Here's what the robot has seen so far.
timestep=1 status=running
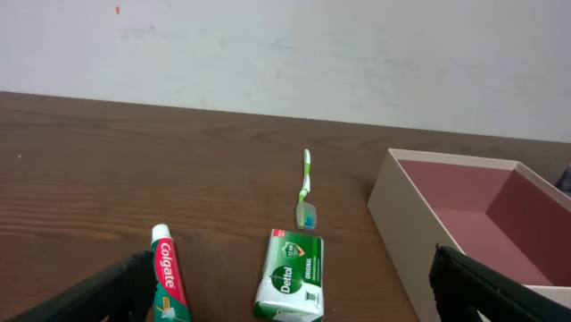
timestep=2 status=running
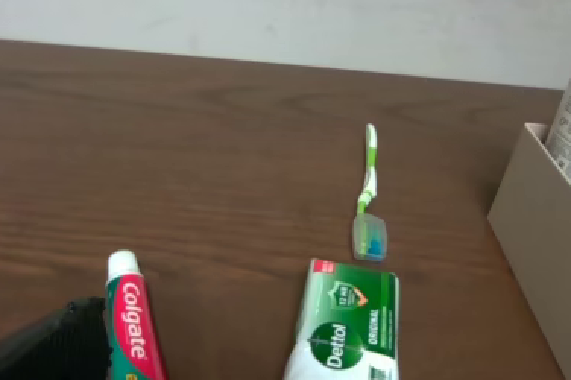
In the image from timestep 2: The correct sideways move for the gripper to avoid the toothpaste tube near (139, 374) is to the right.
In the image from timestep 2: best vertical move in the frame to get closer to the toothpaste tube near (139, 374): down
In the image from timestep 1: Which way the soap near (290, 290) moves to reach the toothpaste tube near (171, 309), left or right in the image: left.
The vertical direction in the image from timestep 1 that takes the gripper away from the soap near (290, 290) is up.
